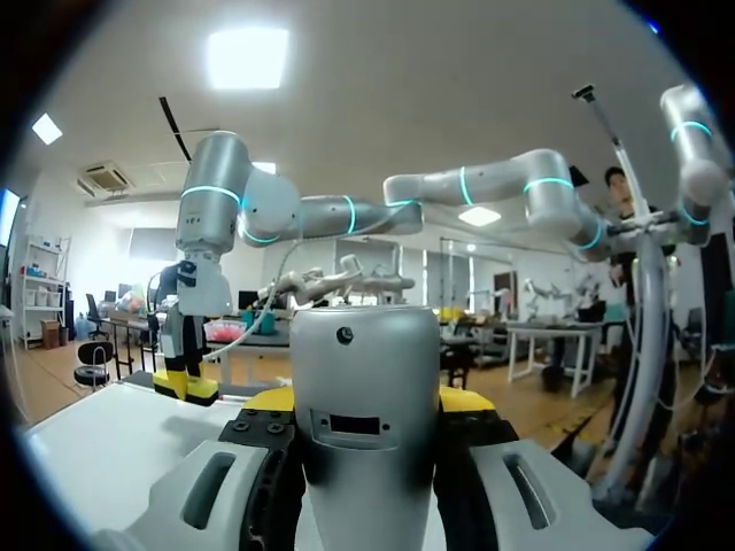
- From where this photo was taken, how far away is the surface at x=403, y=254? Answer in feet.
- I'd say 17 feet.
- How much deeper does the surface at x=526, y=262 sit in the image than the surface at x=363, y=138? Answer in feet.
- Close to 8 feet.
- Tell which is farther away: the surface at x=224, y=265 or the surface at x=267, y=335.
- It would be the surface at x=224, y=265.
